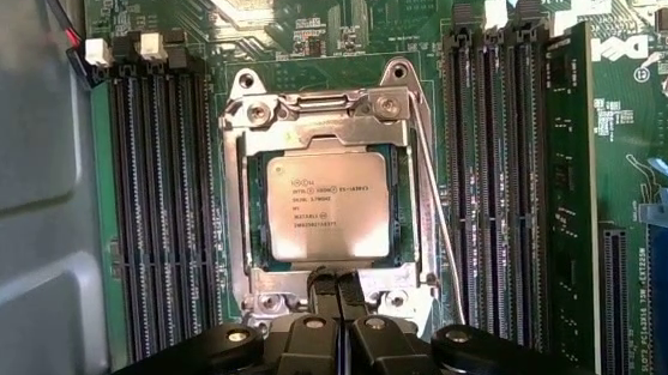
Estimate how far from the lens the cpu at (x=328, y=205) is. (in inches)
The camera is 6.6 in from the cpu at (x=328, y=205).

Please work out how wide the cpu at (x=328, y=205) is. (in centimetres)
Best guess: 4.2 cm.

